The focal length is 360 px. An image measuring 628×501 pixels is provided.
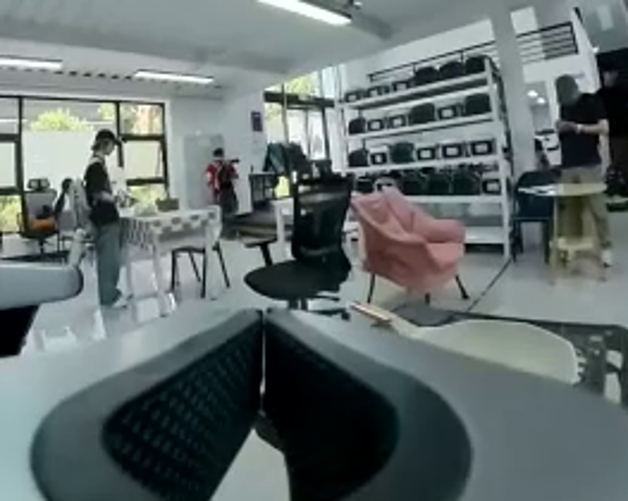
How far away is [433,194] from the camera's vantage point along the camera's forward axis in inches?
160.99

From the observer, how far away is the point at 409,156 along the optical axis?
411.1 centimetres

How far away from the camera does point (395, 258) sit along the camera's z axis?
2.475 m

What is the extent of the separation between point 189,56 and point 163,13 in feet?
3.608

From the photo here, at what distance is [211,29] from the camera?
356.9cm

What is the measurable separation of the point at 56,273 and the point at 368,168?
14.694 ft

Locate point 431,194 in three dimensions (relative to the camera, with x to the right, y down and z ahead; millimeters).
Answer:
(1356, -601, 4111)

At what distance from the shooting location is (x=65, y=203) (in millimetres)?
4249

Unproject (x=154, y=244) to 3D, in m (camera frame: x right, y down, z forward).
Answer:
(-1.243, -0.003, 2.711)

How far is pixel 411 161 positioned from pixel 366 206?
1.689 m

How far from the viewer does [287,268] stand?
241.9 cm

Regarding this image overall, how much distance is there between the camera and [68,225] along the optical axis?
4.326m

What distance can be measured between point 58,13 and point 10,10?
1.655ft

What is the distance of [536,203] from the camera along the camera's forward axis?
328.3 centimetres

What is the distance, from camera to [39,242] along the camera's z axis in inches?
179.09

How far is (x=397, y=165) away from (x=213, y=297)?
255.1cm

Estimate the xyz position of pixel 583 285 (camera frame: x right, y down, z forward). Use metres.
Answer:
(2.061, 0.375, 2.586)
